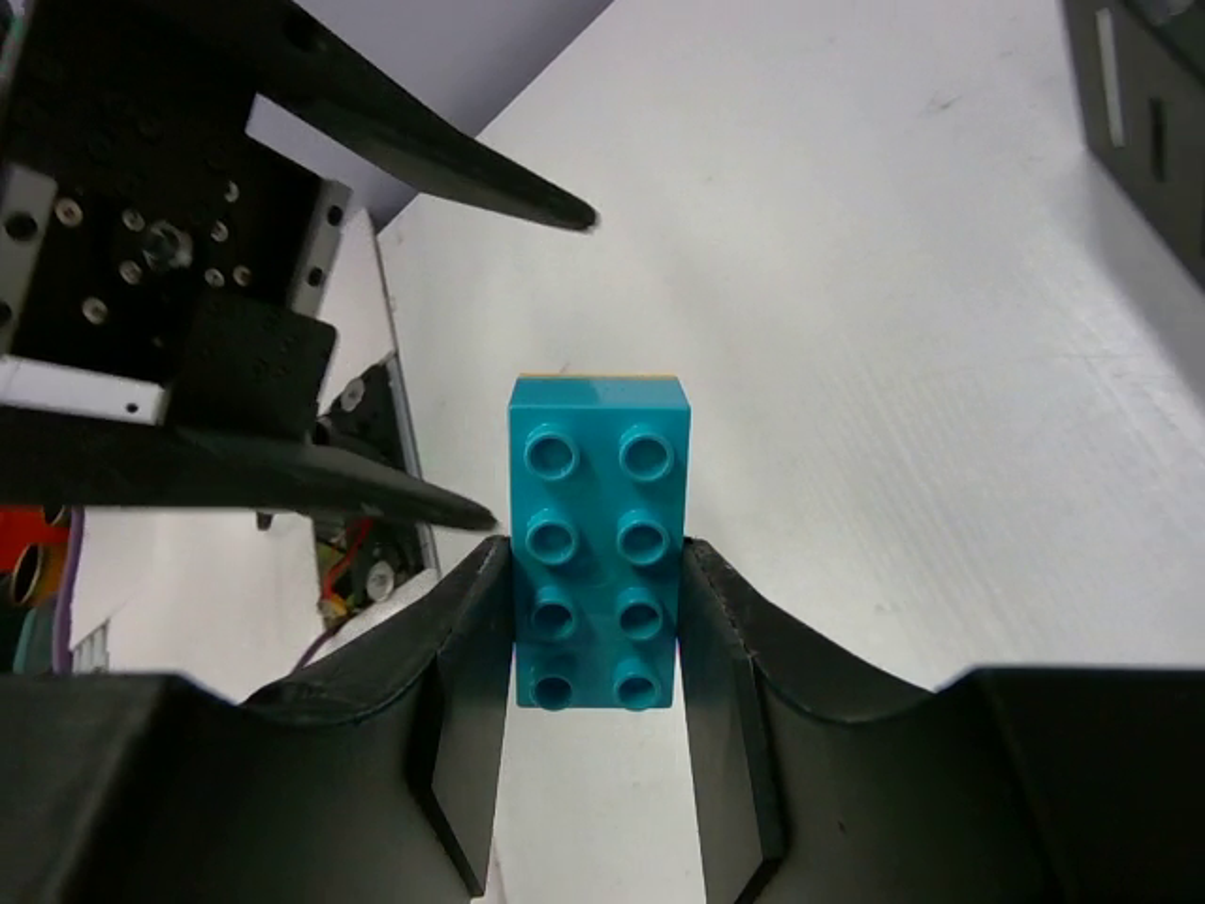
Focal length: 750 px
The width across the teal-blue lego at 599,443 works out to 1.2 inches.
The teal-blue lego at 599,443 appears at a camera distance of 5.1 inches.
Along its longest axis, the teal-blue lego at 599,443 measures 2.5 inches.
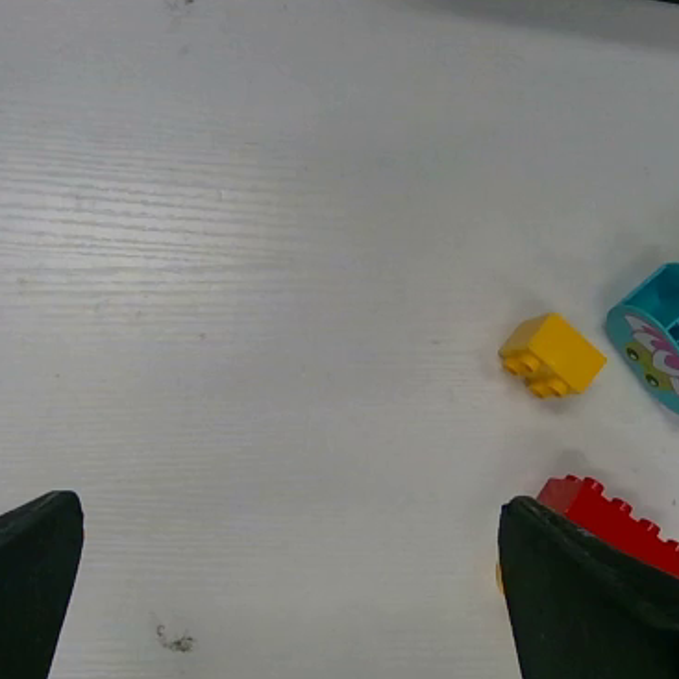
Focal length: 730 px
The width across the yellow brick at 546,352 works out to 1.5 inches.
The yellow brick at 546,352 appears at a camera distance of 11.6 inches.
